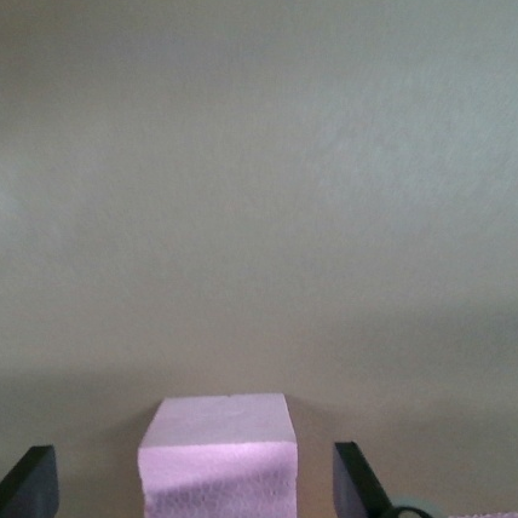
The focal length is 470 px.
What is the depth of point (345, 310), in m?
0.230
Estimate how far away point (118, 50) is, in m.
0.229
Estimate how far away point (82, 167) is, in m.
0.231
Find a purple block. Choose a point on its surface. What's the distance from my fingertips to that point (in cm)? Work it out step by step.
Where the fingertips would meet: pixel (197, 449), depth ≈ 16.4 cm
Purple block: pixel (218, 455), depth ≈ 17.0 cm
Ahead = object depth − fingertip depth = 17.0 − 16.4 = 0.6 cm
Right of the fingertips ≈ 0.7 cm
Down from the fingertips ≈ 0.5 cm
Total distance = √(ahead² + right² + down²) = √(0.6² + 0.7² + 0.5²) = 1.0 cm
